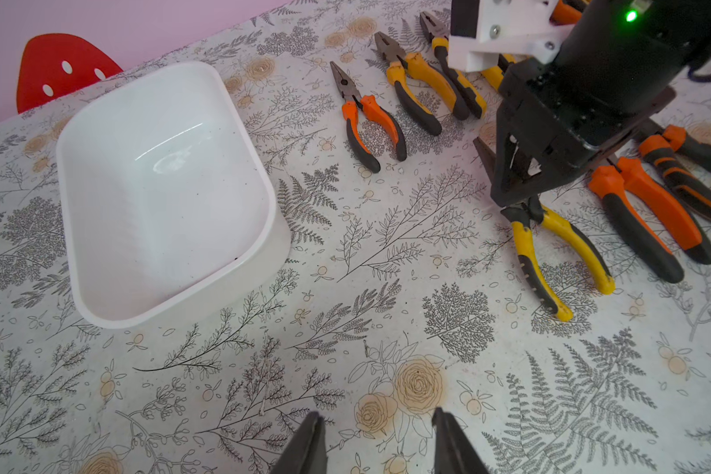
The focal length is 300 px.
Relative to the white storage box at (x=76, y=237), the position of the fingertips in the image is lower.
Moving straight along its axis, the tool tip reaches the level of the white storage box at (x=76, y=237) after 154 mm.
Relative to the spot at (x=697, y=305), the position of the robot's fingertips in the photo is lower.
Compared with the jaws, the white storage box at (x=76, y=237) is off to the left.
